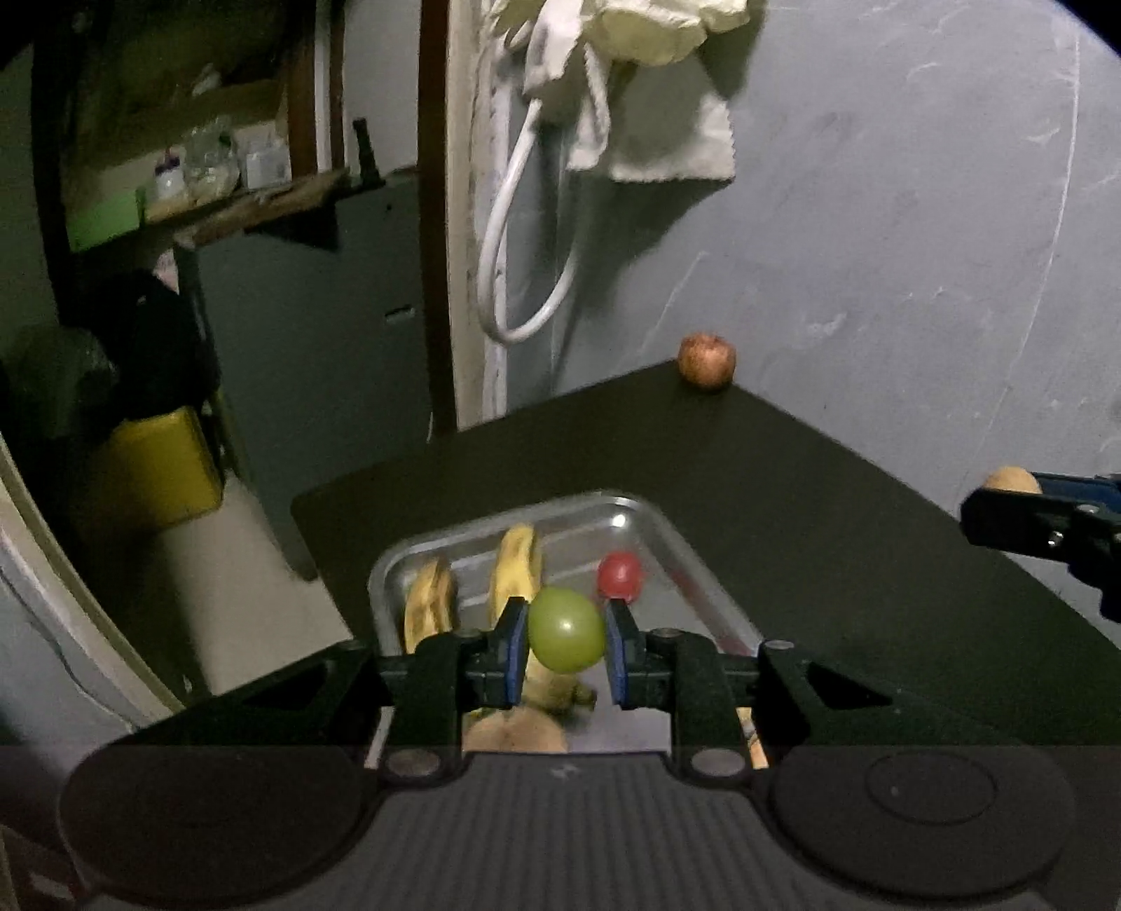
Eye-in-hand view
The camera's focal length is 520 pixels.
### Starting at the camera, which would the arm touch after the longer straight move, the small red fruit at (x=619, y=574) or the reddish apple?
The reddish apple.

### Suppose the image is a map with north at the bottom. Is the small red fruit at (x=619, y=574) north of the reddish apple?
Yes.

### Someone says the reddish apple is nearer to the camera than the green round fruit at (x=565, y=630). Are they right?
No.

